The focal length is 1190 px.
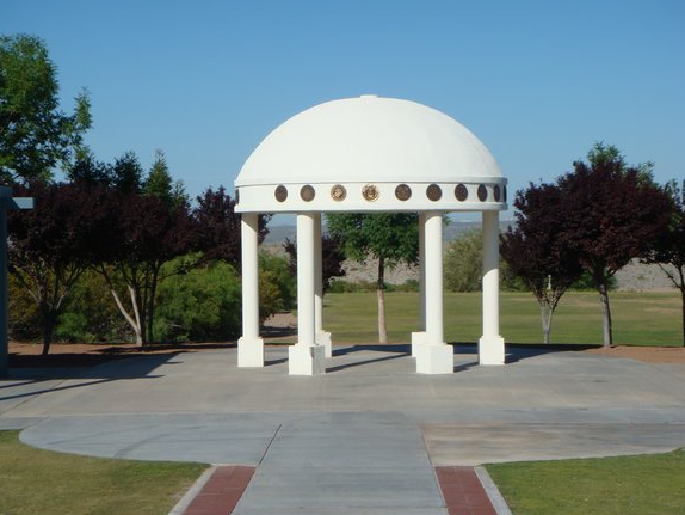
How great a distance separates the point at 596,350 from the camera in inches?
1150

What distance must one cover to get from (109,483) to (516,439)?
19.3 feet

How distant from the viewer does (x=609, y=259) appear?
2872cm

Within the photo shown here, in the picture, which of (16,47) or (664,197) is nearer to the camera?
(664,197)

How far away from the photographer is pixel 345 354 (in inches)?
1127

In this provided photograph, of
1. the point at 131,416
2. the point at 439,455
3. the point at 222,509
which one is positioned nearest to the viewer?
the point at 222,509

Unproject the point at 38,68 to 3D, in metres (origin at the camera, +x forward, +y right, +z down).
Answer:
(52.41, -13.33, -8.28)

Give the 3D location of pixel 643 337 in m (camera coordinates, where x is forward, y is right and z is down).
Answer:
(43.72, 11.05, 2.93)

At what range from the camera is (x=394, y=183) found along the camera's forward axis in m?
23.2

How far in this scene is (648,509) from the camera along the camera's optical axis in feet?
39.9

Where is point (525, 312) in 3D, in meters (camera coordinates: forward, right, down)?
(58.20, 8.94, 2.68)

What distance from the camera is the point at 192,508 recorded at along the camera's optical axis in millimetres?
12398

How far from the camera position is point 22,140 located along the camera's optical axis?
173 ft

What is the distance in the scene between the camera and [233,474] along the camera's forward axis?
14171 mm

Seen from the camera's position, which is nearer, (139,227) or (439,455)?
(439,455)

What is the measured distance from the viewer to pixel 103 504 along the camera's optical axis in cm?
1263

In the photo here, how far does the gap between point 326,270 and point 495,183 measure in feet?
50.1

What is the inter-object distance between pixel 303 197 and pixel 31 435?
8179 mm

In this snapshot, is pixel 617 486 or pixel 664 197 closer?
pixel 617 486

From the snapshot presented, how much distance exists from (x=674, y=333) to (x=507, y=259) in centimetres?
1516

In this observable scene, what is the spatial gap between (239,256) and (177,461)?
22516mm

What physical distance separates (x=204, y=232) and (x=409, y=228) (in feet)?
20.6

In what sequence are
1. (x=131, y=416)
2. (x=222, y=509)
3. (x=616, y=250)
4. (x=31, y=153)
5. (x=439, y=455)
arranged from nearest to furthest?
(x=222, y=509), (x=439, y=455), (x=131, y=416), (x=616, y=250), (x=31, y=153)
